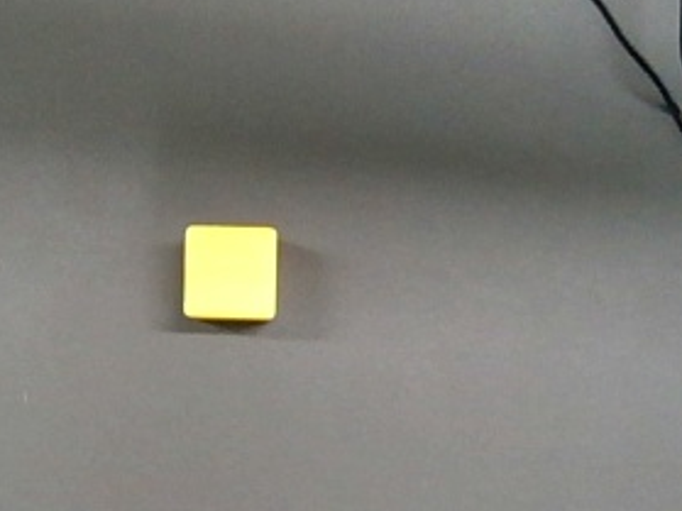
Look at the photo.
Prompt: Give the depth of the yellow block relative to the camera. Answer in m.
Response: 0.521

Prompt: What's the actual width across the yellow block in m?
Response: 0.050

